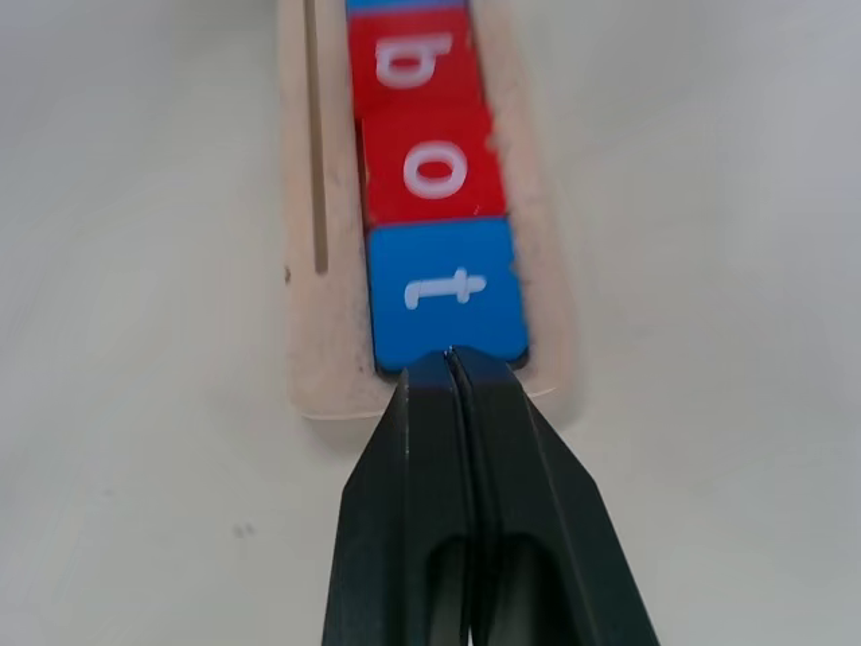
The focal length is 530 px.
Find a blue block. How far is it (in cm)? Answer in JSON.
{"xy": [444, 281], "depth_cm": 11.0}
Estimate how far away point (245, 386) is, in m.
0.123
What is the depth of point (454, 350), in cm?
9.2
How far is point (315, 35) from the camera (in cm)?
13.3
